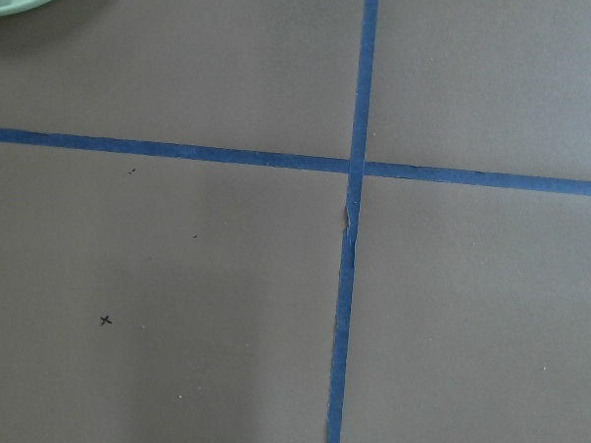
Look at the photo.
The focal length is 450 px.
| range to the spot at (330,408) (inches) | 12.6 |
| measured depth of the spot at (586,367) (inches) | 12.7 |
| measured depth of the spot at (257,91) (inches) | 13.0 |
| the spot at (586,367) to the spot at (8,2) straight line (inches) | 19.1 |
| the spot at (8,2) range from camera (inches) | 12.4 |
